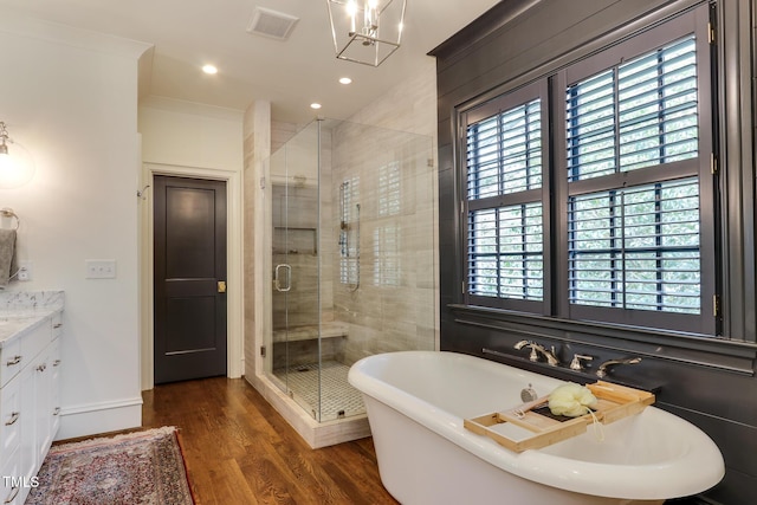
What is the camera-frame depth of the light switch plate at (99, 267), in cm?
292.2
